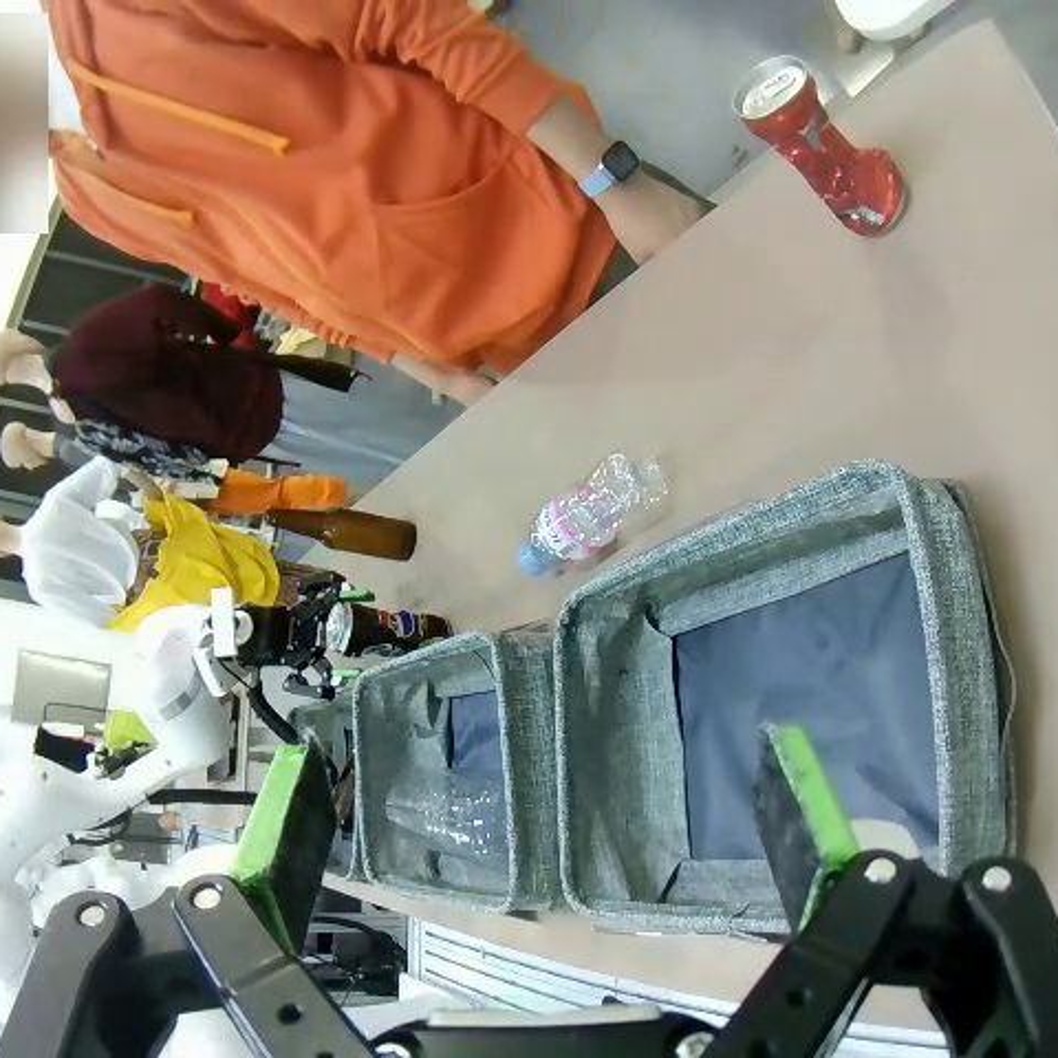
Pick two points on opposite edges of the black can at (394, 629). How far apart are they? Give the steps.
Physical span: about 13.9 cm
Endpoints: (327, 629), (450, 629)
Apparent span = 450 - 327 = 123 px
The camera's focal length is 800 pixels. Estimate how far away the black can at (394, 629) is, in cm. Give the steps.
Distance = focal length * physical span / apparent span = 800 * 13.9 / 123 = 90.4 cm
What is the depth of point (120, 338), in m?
1.879
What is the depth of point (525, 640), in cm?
61.1
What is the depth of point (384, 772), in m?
0.810
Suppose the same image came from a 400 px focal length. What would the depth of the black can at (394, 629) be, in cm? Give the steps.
Distance = focal length * physical span / apparent span = 400 * 13.9 / 123 = 45.2 cm
